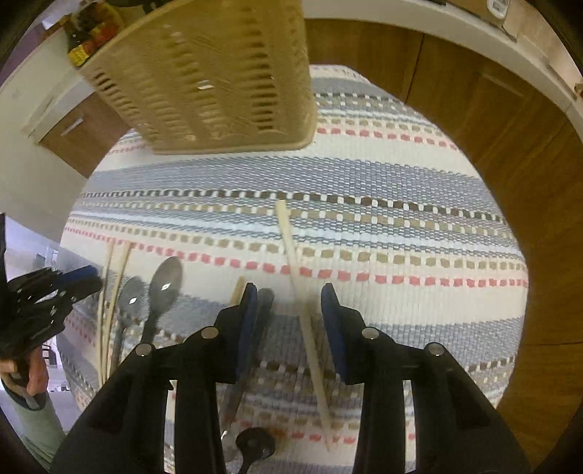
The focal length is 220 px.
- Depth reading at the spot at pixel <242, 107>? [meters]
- Around 0.136 metres.
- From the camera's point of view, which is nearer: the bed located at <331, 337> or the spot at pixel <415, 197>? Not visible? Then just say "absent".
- absent
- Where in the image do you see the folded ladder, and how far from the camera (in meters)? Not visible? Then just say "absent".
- absent
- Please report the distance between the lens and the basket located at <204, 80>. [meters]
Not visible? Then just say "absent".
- Around 0.111 metres.
